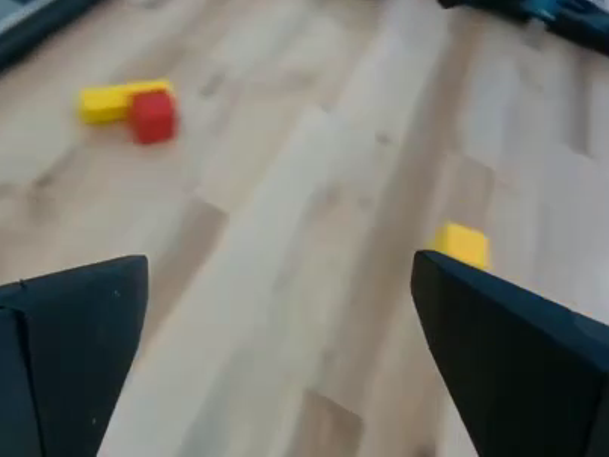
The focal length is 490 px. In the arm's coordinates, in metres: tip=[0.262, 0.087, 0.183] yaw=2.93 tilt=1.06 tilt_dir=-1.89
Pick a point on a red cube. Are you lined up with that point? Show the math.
Red cube: at (154, 117)
Going straight down, the gripper lands: below the picture
Offset right in the picture ≈ -0.041 m
Offset up in the picture ≈ 0.220 m
Picture right, in the arm's axes = (cos(yaw), sin(yaw)) = (cos(2.93), sin(2.93)) = (-0.978, 0.210)
Picture up, in the arm's axes = (-sin(yaw), cos(yaw)) = (-0.210, -0.978)
Move = offset right × picture right + offset up × picture up = -0.041 × (-0.978, 0.210) + 0.220 × (-0.210, -0.978) = (-0.006, -0.224) m
Target = tip + move = (0.262, 0.087) + (-0.006, -0.224) = (0.256, -0.137) m
Length of the move = √((-0.006)² + (-0.224)²) = 0.224 m
Lined up (within 0.02 m)? 0.224 ≥ 0.02, so no
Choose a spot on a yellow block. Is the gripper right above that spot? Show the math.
Yellow block: at (460, 242)
Going straight down, the gripper lands: below the picture
Offset right in the picture ≈ 0.179 m
Offset up in the picture ≈ 0.137 m
Picture right, in the arm's axes = (cos(yaw), sin(yaw)) = (cos(2.93), sin(2.93)) = (-0.978, 0.210)
Picture up, in the arm's axes = (-sin(yaw), cos(yaw)) = (-0.210, -0.978)
Move = offset right × picture right + offset up × picture up = 0.179 × (-0.978, 0.210) + 0.137 × (-0.210, -0.978) = (-0.204, -0.096) m
Target = tip + move = (0.262, 0.087) + (-0.204, -0.096) = (0.058, -0.009) m
Length of the move = √((-0.204)² + (-0.096)²) = 0.225 m
Lined up (within 0.02 m)? 0.225 ≥ 0.02, so no
